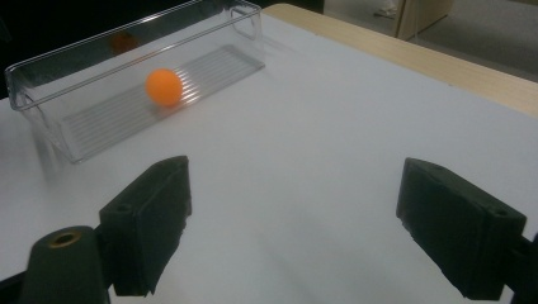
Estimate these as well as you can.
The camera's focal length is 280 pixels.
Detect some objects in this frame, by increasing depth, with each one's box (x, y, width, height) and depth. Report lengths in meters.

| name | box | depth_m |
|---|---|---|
| clear plastic bin | [5, 0, 259, 162] | 0.253 |
| orange ball | [145, 68, 38, 38] | 0.296 |

